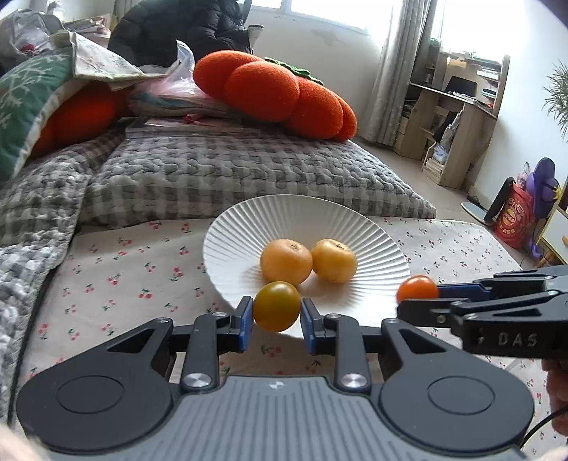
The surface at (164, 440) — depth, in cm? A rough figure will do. 4 cm
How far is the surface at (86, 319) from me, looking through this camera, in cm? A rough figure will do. 20 cm
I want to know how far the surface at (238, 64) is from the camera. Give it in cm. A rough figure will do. 39 cm
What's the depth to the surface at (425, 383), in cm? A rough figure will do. 5 cm
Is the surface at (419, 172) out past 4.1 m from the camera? nope
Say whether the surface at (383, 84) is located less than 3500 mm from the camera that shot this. yep
